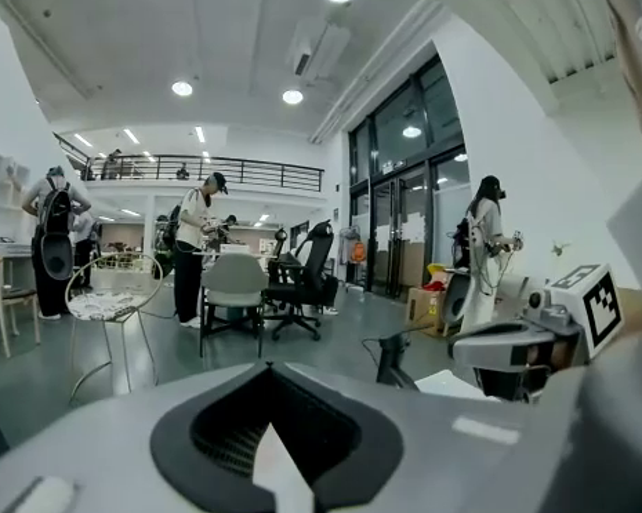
The faucet located at (391,359) is at a depth of 0.3 m.
In this photo, of pixel (217,131) and pixel (107,353), the one closer to the camera is pixel (107,353).
Of the two, pixel (222,117) and pixel (176,338), the one nearest the camera is pixel (176,338).
The picture puts pixel (449,244) at a depth of 3.3 m.
Of pixel (439,213) and pixel (279,79), the camera is farther from pixel (279,79).
Going straight from pixel (222,117) to pixel (217,131) covers 0.7 m.
